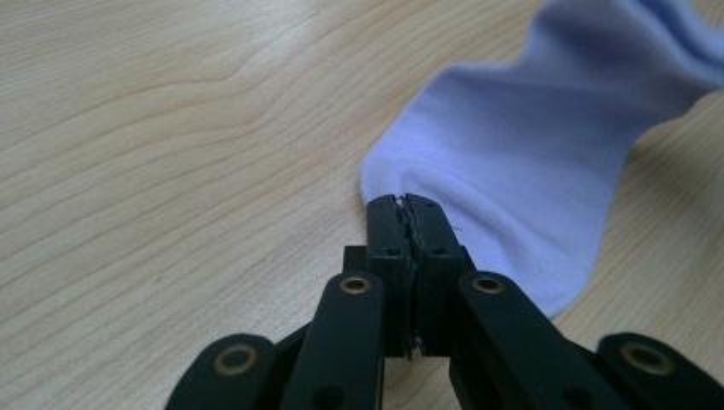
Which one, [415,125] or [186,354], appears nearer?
[186,354]

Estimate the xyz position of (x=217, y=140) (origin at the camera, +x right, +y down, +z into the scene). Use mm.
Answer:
(-51, -23, 131)

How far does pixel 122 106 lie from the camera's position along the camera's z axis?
0.134 m

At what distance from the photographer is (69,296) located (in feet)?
0.334

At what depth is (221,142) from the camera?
13.1 centimetres

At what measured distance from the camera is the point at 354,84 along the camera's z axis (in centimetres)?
15.1

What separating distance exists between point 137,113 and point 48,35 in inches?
2.27

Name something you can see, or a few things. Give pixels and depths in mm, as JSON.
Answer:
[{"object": "sock", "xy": [547, 161], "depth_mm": 122}]

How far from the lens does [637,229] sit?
0.130 m

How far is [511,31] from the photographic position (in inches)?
6.99

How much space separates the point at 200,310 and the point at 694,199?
0.582 ft

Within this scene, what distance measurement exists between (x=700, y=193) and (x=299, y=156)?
15.2 cm

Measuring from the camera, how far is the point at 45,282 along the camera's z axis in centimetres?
10.3

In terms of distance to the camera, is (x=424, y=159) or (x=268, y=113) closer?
(x=424, y=159)

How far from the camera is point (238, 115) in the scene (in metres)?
0.137

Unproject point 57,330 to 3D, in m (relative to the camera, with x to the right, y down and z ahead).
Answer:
(-0.081, 0.033, 0.097)

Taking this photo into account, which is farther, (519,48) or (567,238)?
(519,48)
